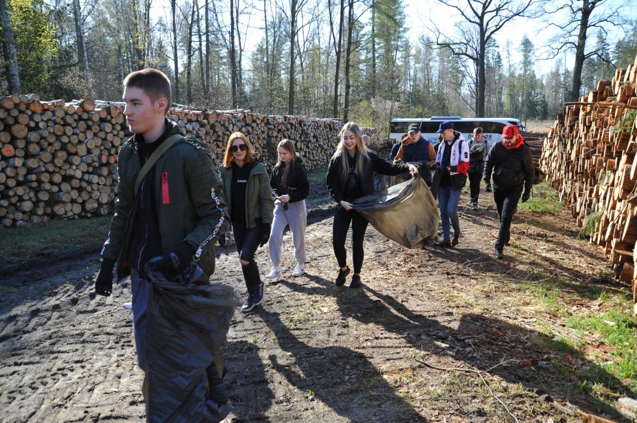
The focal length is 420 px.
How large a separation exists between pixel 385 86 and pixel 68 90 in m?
21.7

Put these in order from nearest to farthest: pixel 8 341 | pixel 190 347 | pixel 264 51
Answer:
pixel 190 347 → pixel 8 341 → pixel 264 51

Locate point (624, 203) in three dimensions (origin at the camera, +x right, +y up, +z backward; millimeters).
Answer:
(3967, 101, -5422)

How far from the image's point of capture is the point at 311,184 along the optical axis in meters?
15.2

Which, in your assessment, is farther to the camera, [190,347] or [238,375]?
[238,375]

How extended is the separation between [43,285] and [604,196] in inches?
337

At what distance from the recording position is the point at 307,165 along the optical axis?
19.5 m

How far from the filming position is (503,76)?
75625 millimetres

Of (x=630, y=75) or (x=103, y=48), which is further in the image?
(x=103, y=48)

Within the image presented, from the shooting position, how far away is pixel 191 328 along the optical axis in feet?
6.96

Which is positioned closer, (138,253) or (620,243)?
(138,253)

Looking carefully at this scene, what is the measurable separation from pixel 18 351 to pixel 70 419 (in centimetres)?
148

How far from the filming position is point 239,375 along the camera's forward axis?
3375 millimetres

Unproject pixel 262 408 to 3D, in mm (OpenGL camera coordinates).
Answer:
(-392, -1391, -2949)

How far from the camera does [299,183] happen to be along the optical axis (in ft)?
17.6

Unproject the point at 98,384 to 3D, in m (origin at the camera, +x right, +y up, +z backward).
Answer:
(-1.71, -1.34, -3.24)

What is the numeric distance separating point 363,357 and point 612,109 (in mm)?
6616

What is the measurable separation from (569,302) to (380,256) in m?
2.69

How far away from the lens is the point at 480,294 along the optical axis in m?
4.98

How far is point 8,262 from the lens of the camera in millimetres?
6410

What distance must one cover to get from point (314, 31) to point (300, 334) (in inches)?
1328

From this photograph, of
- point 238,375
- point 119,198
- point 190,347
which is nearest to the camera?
point 190,347

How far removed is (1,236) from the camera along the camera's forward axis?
24.8ft
